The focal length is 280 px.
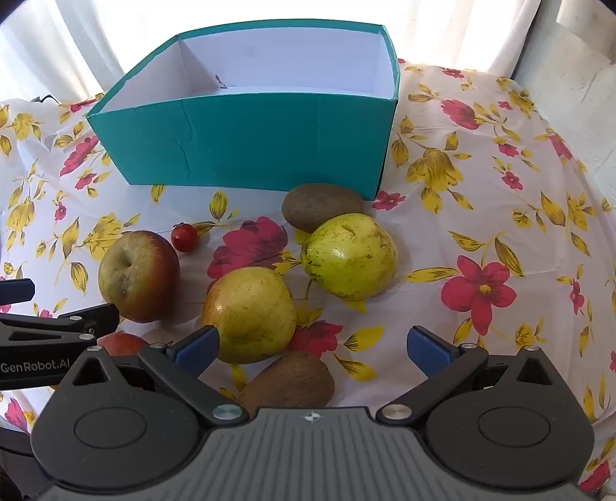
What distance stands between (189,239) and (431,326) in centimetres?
21.0

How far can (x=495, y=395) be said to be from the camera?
0.051 metres

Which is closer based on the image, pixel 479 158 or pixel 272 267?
pixel 272 267

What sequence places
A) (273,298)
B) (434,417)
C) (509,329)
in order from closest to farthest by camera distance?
(434,417), (273,298), (509,329)

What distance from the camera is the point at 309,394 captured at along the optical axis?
158mm

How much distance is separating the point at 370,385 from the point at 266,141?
7.82 inches

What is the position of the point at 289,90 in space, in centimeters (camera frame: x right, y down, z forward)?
(-3.1, -24.0, 36.0)

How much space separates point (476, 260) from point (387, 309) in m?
0.099

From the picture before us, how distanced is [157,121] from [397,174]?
0.232m

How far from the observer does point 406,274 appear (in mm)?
225

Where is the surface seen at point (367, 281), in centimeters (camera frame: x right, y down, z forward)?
(3.6, 1.4, 18.1)

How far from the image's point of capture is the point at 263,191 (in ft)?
0.877

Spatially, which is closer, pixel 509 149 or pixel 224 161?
pixel 224 161

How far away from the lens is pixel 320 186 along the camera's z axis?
8.97 inches

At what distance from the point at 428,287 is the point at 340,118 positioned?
5.75 inches

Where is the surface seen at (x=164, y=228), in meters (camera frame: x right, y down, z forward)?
(-0.143, -0.030, 0.253)

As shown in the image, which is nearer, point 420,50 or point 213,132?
point 213,132

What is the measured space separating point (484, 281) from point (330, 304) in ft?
0.456

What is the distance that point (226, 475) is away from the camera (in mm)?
35

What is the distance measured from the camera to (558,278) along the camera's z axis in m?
0.219

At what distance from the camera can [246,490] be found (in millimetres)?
33

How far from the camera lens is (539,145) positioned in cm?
31.2

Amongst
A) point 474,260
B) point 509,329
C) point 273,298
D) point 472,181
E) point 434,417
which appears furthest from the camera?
point 472,181
